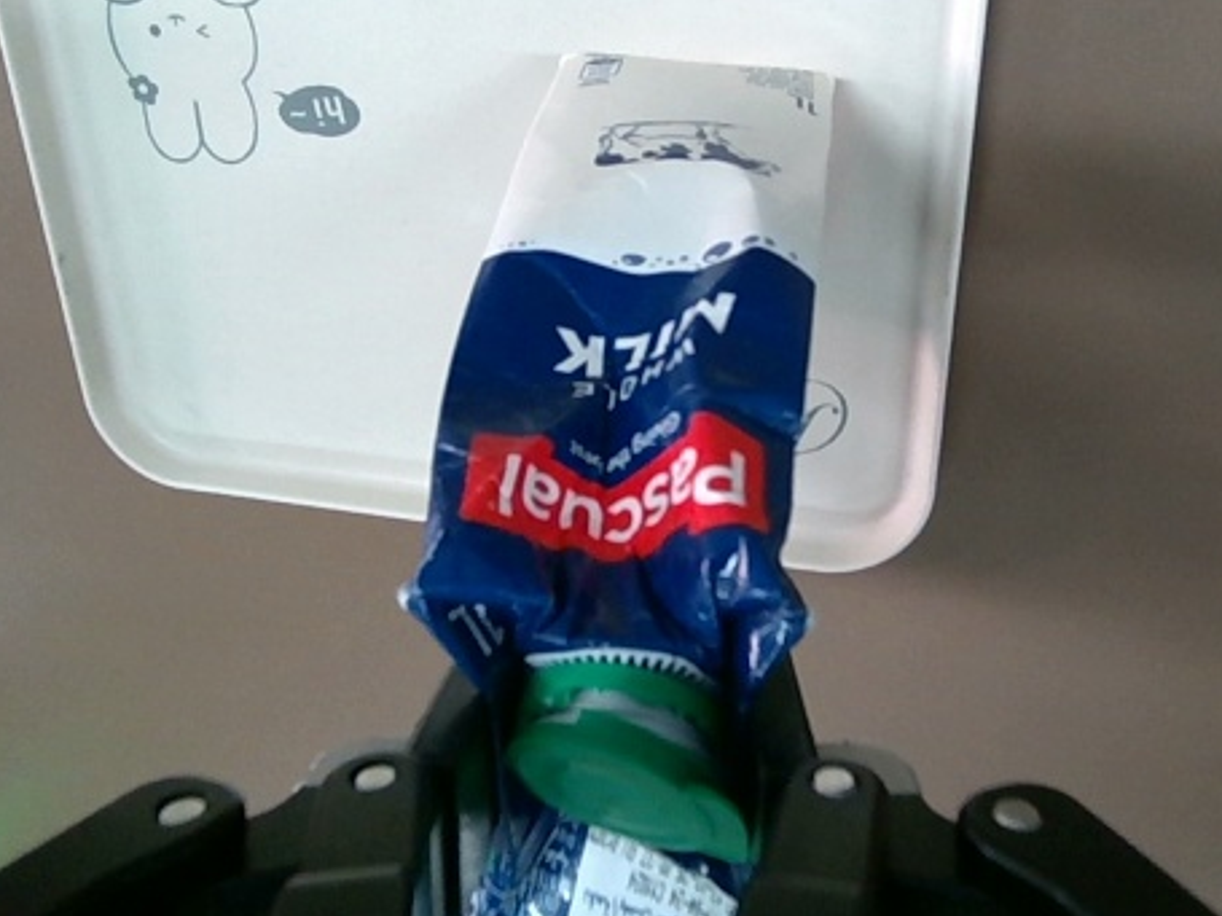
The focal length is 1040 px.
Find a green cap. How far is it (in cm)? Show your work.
Position in the image: (616, 737)
Edges: (519, 727), (718, 773)
Size in the image = √((718 - 519)² + (773 - 727)²) = 204 px
True size ≈ 2.6 cm
Depth = focal length × true size / size in the image = 1040 × 2.6 / 204 = 13.3 cm
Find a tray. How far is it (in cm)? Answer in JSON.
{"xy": [280, 49], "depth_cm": 33.0}
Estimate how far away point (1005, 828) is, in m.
0.106
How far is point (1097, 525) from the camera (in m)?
0.330
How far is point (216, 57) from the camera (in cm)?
33.6
